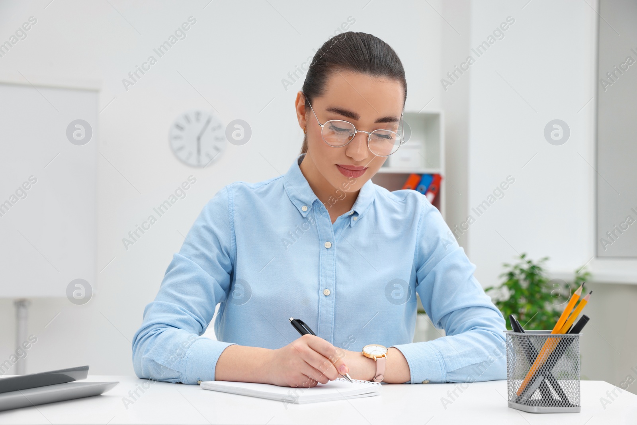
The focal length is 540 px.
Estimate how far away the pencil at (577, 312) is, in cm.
82.3
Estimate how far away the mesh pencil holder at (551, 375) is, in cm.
80.6
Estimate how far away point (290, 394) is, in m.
0.90
